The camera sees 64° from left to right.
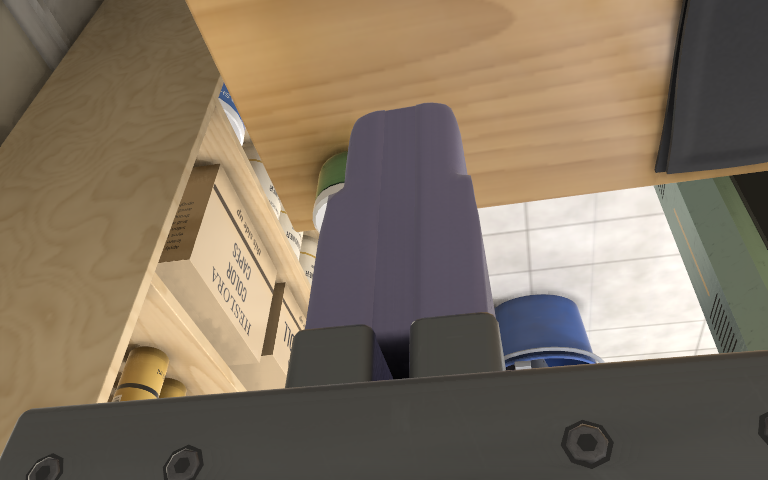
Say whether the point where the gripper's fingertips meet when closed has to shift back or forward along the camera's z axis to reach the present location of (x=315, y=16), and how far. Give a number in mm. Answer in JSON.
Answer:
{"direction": "forward", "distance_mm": 322}

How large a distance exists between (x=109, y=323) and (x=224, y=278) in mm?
356

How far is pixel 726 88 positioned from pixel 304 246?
4.422 ft

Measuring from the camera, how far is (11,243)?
80.9 cm

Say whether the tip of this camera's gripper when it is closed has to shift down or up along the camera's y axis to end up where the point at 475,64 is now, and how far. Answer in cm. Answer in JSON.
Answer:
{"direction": "up", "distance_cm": 12.4}

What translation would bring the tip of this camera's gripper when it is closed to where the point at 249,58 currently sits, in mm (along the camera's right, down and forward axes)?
(-113, -129, 349)

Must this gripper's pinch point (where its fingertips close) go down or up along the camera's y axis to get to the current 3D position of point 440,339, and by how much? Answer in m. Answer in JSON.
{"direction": "down", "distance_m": 0.026}

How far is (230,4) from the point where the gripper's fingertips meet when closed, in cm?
37.4

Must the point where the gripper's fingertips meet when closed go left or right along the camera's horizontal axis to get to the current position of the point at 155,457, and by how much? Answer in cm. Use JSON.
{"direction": "left", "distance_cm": 3.3}

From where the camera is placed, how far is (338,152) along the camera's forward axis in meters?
0.547

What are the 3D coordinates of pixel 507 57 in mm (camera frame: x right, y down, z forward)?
(95, -141, 472)

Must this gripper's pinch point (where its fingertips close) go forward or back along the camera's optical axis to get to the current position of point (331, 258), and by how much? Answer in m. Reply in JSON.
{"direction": "back", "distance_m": 0.037}

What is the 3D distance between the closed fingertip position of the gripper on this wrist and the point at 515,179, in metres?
0.451

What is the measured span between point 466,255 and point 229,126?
3.224ft

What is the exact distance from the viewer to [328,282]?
9.0 cm

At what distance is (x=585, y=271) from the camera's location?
2025mm

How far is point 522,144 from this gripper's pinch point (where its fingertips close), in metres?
0.425

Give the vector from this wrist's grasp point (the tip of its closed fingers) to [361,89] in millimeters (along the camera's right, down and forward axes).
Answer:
(-26, -109, 367)

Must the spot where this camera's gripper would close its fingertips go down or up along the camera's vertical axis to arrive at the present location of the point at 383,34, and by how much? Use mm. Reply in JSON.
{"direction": "up", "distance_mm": 142}

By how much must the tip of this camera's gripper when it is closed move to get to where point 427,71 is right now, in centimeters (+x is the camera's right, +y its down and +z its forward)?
(2.7, -12.0, 35.3)
